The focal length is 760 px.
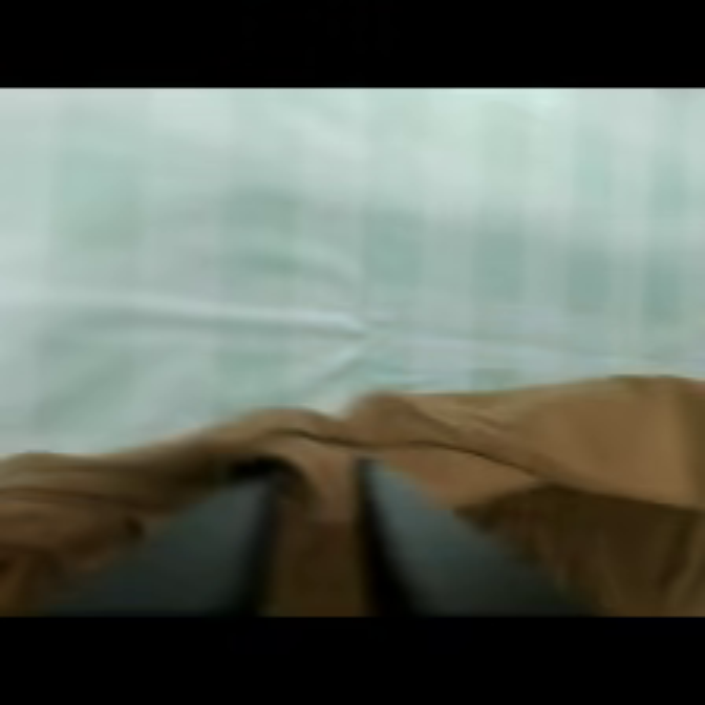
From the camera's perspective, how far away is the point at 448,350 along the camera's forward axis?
42.1 cm

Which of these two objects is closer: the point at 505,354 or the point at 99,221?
the point at 99,221

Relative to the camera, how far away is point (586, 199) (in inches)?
18.99

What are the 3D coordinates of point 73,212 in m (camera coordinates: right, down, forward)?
(-0.107, -0.064, 0.318)

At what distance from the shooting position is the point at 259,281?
362 mm

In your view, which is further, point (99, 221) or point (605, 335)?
point (605, 335)

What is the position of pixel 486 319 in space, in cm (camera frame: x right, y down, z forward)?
(9.1, -2.6, 43.6)

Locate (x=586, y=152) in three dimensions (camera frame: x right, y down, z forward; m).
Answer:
(0.165, -0.136, 0.483)

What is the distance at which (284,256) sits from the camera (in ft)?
1.211

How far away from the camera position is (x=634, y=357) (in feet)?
1.655

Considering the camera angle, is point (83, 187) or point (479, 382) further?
point (479, 382)

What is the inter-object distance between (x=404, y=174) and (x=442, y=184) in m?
0.026

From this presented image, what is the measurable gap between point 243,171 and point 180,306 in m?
0.073

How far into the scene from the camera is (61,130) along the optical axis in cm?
31.7

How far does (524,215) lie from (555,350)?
0.279 feet

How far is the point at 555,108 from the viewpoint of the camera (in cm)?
46.9

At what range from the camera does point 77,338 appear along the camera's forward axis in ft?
1.041

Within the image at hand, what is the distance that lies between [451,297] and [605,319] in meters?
0.130

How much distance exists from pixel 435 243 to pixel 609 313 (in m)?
0.147

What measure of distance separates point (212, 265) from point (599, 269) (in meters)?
0.267

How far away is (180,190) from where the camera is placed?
0.342m
